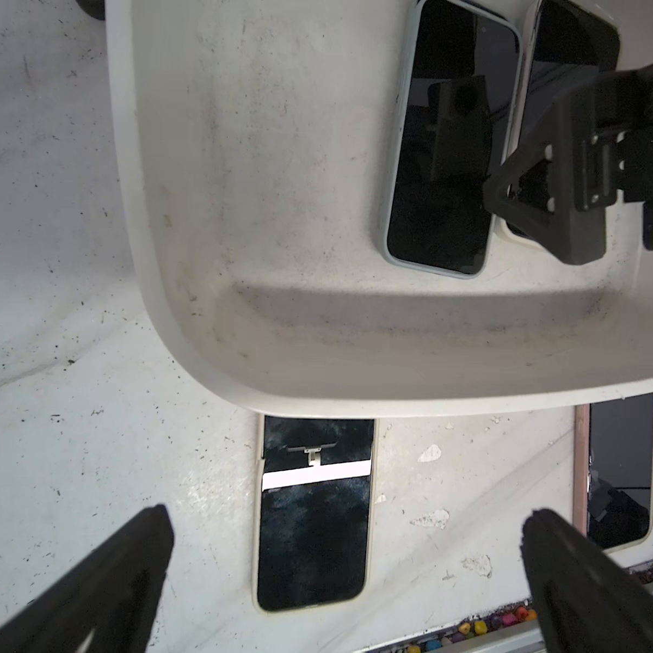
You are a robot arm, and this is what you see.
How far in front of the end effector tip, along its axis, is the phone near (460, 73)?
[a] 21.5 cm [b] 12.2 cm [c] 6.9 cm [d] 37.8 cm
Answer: [a] 21.5 cm
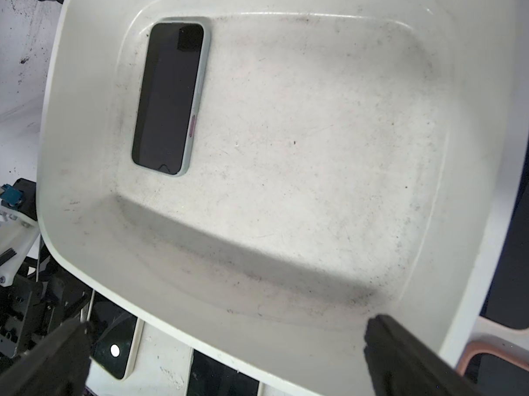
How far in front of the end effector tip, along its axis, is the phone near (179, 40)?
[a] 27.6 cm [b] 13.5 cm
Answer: [a] 27.6 cm
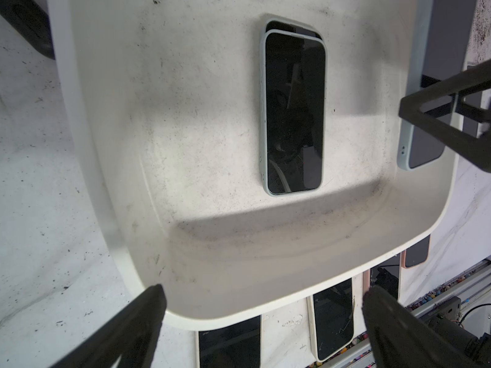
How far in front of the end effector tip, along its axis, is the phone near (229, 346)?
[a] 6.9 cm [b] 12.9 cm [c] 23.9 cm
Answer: [a] 6.9 cm
